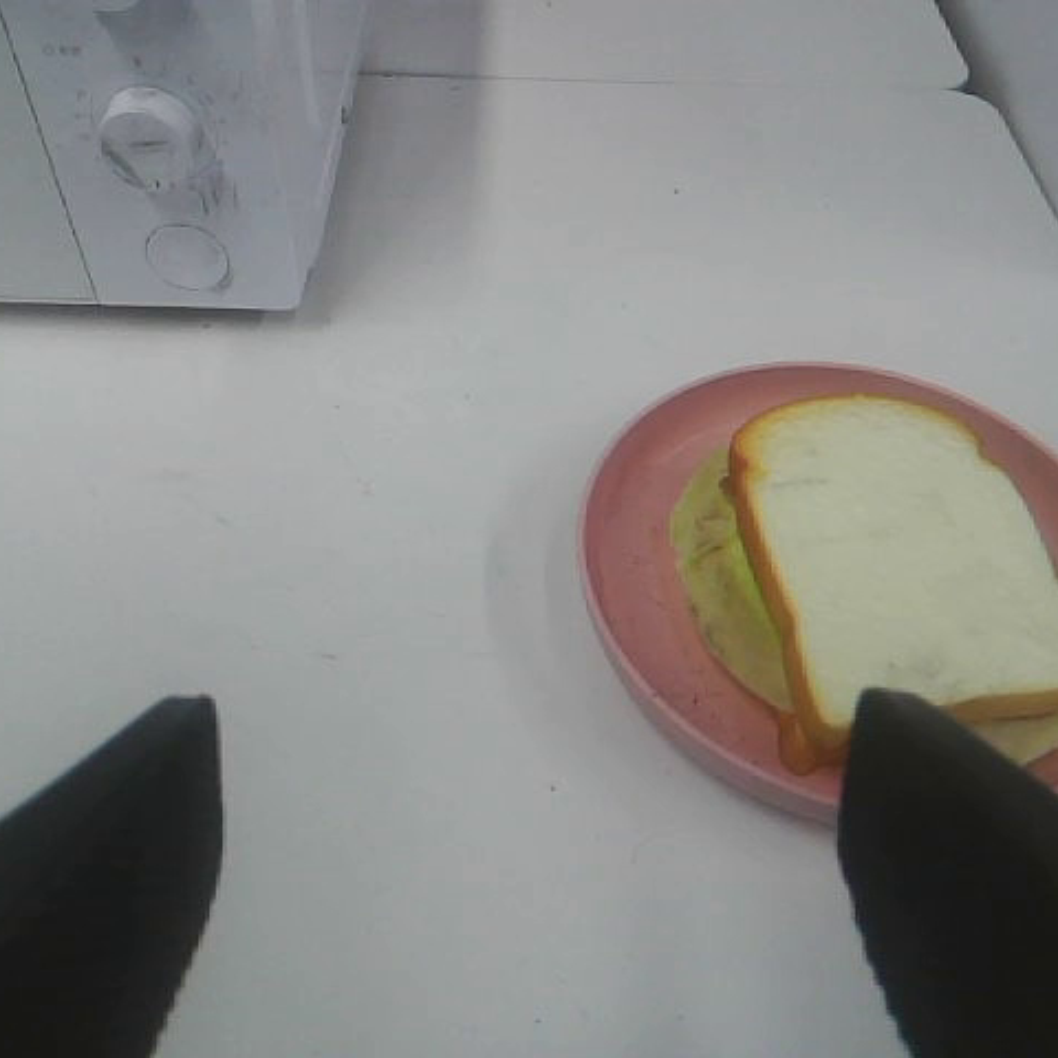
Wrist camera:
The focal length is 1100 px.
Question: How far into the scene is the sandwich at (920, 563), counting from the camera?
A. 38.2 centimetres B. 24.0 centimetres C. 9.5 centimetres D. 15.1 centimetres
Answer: A.

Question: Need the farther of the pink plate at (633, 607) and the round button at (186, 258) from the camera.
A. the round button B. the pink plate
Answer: A.

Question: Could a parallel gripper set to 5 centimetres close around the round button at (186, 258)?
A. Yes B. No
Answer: A.

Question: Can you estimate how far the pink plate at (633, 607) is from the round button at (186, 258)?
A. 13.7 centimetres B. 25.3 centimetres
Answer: B.

